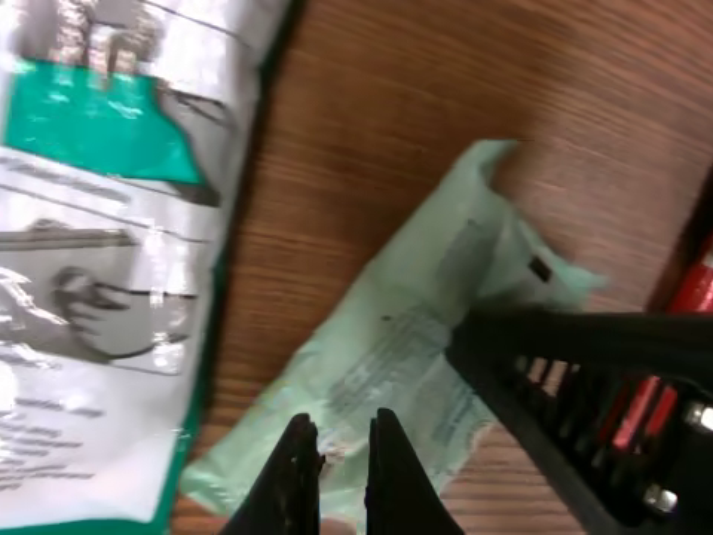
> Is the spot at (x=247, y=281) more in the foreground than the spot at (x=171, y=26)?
no
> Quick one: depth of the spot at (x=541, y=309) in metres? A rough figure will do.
0.14 m or so.
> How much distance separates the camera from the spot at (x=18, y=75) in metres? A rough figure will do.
Roughly 0.10 m.
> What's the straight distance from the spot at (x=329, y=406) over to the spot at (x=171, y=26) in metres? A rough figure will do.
approx 0.11 m
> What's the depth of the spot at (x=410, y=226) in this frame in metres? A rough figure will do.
0.15 m from the camera.
